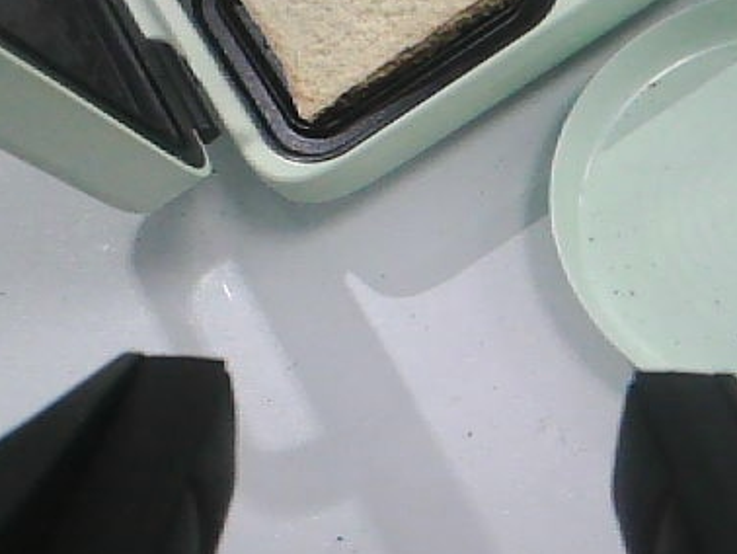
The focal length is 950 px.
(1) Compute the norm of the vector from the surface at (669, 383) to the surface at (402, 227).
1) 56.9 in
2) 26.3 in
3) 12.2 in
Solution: 3) 12.2 in
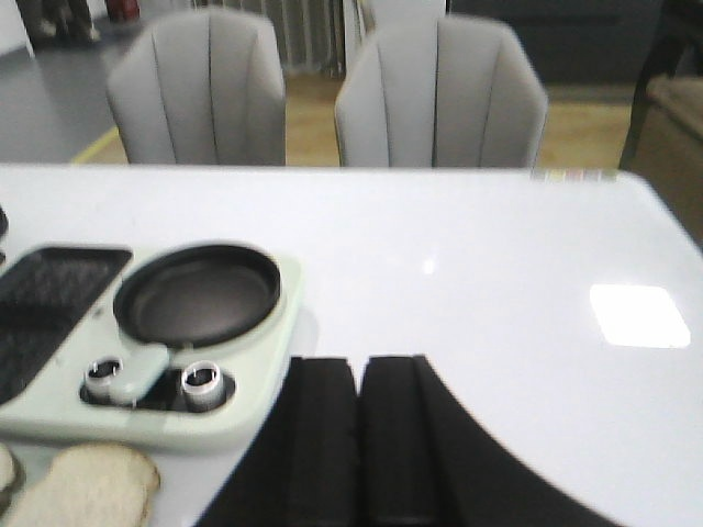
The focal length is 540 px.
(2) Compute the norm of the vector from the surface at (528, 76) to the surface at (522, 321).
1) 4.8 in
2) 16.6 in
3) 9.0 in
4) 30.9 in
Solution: 4) 30.9 in
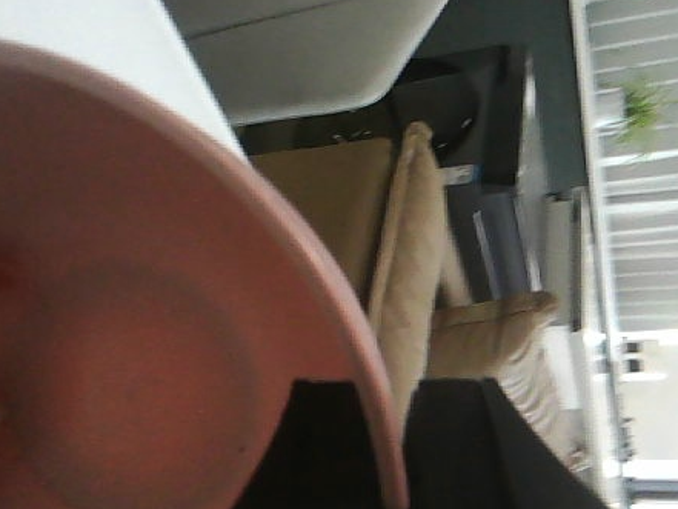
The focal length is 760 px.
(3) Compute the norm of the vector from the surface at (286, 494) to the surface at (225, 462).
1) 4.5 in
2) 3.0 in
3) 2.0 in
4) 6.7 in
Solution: 2) 3.0 in
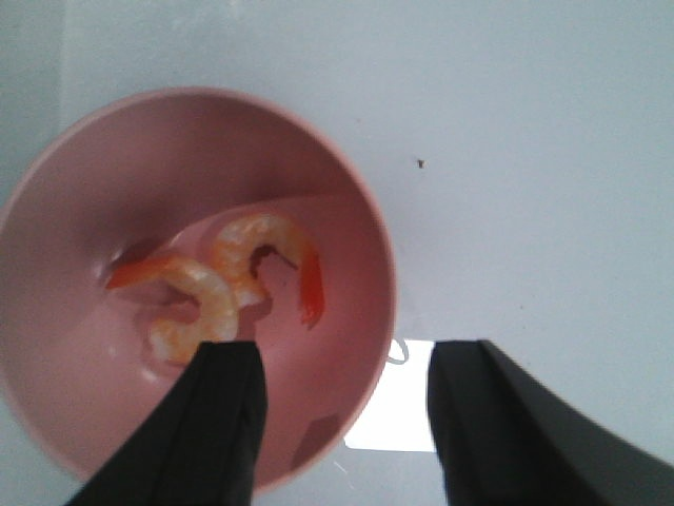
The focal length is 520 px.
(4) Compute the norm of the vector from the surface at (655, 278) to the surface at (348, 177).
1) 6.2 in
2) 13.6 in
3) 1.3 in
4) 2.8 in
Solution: 1) 6.2 in
